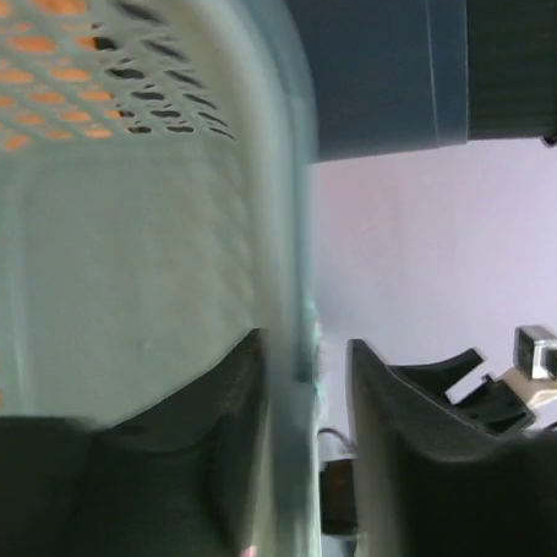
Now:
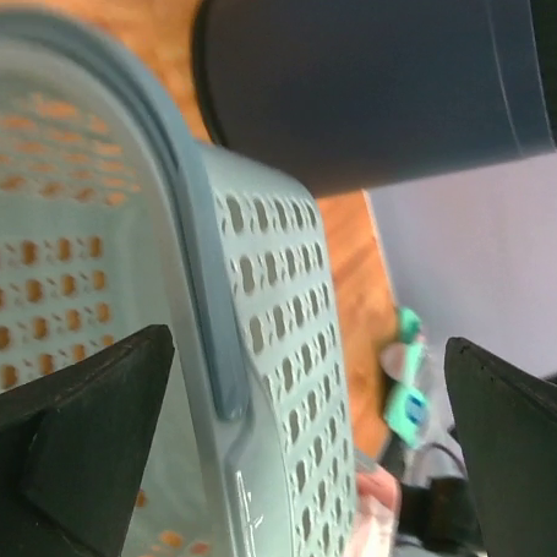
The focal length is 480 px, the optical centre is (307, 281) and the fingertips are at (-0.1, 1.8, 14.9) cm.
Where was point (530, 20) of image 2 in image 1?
[463, 6]
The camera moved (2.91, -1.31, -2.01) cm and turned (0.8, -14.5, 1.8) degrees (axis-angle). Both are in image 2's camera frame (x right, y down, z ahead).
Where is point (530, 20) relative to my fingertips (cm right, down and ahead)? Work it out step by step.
In image 1: (463, 6)
Lens distortion: small
With the camera's turn undone = (463, 6) rotated by (-0.8, 14.5, -1.8) degrees = (600, -26)
Shift in x = 600 − 530 = 70 px
Pixels from centre = 600 − 307 = 293 px
Depth = (focal length × move right − pixels from centre × move ahead) / shift = (480 × 2.91 − 293 × (-2.01)) / 70 = (1396.8 − (-588.93)) / 70 = 1985.73 / 70 = 28.4 cm
Right of the camera ≈ 13.4 cm
Down from the camera ≈ -15.7 cm
From the fingertips = (right, down, depth) − fingertips = (13.4, -15.7, 28.4) − (-0.1, 1.8, 14.9) = (13.5, -17.5, 13.5) cm
If I closed now, would that point be between the fingertips? no
